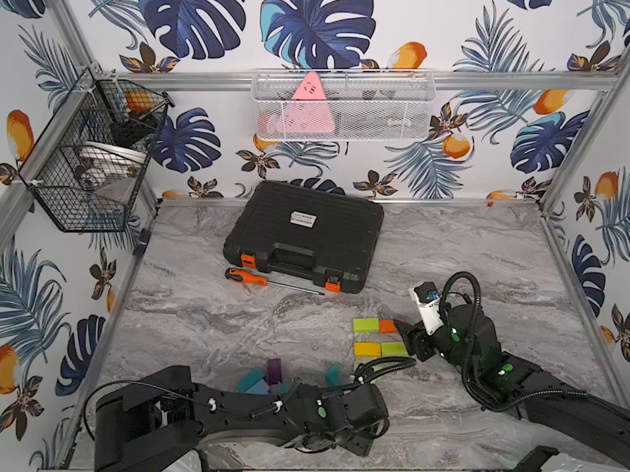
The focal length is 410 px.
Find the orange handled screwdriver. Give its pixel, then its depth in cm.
(233, 275), 104.4 cm
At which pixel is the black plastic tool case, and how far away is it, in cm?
(327, 238), 104.3 cm
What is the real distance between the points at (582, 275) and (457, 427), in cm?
58.0
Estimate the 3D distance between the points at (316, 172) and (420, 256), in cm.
38.2
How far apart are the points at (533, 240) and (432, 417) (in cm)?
59.7
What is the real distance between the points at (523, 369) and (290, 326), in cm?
52.4
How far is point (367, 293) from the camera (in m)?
1.046
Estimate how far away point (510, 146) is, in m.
1.127
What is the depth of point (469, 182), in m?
1.237
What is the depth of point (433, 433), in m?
0.836
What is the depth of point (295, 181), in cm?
124.0
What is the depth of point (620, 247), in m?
0.959
